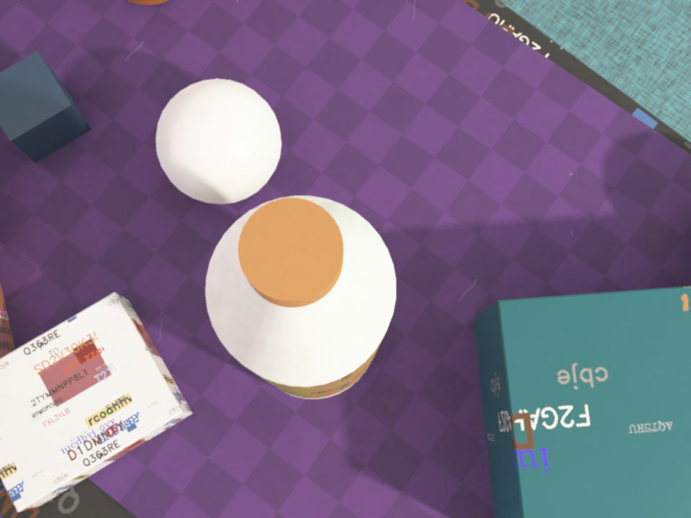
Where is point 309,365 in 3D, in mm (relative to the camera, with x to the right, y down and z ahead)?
(-12, 36, 282)

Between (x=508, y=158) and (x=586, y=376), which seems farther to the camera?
(x=508, y=158)

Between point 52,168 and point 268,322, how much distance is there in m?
0.251

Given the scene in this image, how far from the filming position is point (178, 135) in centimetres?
40.4

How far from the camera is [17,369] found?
41.0 cm

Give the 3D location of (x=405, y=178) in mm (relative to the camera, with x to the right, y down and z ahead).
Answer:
(34, -45, 463)

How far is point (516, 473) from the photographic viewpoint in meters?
0.365

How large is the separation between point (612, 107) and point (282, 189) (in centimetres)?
19.3

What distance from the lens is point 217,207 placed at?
1.504 ft

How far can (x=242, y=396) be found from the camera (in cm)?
43.8

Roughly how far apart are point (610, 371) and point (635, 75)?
919 millimetres

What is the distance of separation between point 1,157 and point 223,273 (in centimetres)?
24.4

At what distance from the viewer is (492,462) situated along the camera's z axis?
0.420m

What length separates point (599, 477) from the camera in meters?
0.363

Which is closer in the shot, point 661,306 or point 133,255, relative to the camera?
point 661,306

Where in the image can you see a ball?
[218,141]

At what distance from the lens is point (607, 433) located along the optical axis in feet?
1.203

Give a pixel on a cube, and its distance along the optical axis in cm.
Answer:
(37,108), 43.1 cm

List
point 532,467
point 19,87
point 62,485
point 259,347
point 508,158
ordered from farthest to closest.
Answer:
point 508,158, point 19,87, point 62,485, point 532,467, point 259,347
